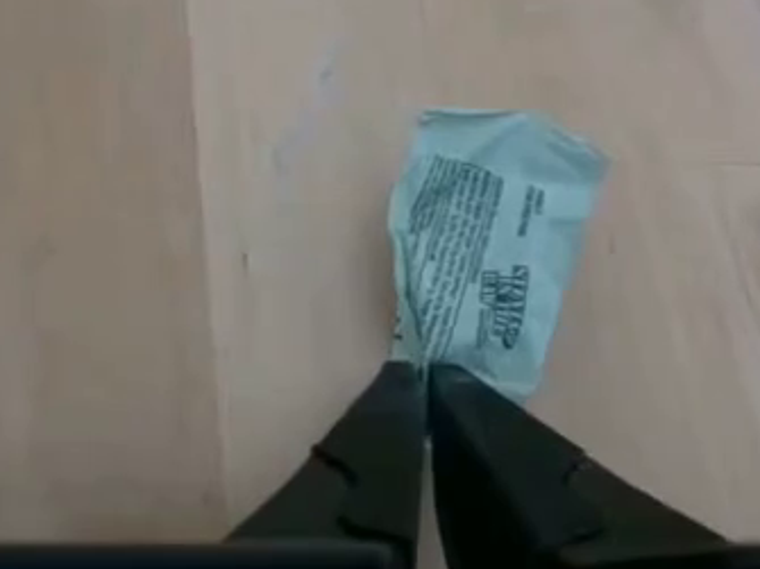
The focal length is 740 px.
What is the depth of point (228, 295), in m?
0.114
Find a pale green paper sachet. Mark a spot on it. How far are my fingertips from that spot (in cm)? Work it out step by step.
Where the fingertips would meet: at (420, 391), depth ≈ 10.9 cm
Pale green paper sachet: at (493, 196), depth ≈ 11.9 cm
Forward = object depth − fingertip depth = 11.9 − 10.9 = 1.0 cm
Right of the fingertips ≈ 1.3 cm
Down from the fingertips ≈ -3.0 cm
Straight-line distance = √(forward² + right² + down²) = √(1.0² + 1.3² + (-3.0)²) = 3.4 cm
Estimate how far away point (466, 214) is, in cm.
11.8
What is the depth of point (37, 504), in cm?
9.5
